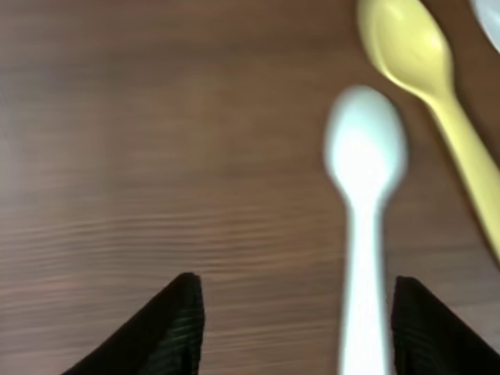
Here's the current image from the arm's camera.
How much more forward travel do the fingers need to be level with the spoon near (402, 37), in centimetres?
about 13.7 centimetres
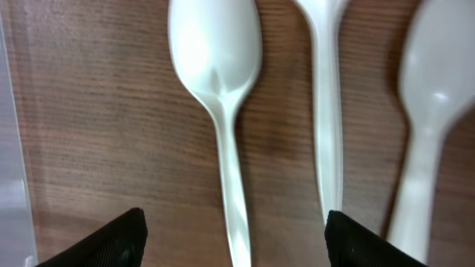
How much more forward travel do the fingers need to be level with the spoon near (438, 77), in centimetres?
about 3.3 centimetres
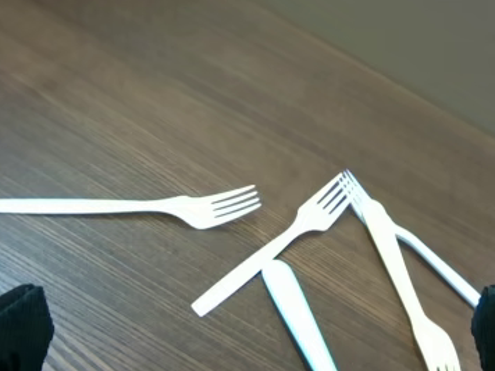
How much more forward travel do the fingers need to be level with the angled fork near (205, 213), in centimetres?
about 19.3 centimetres
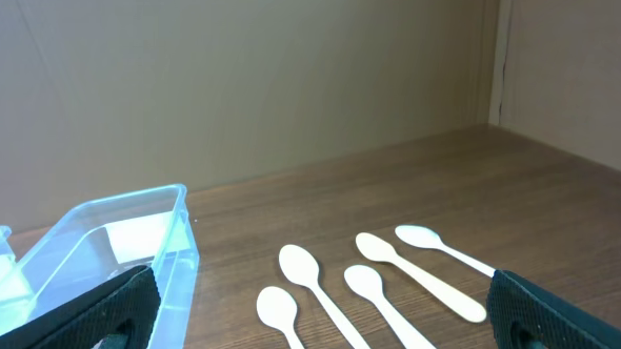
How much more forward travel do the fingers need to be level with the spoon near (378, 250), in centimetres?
about 24.6 centimetres
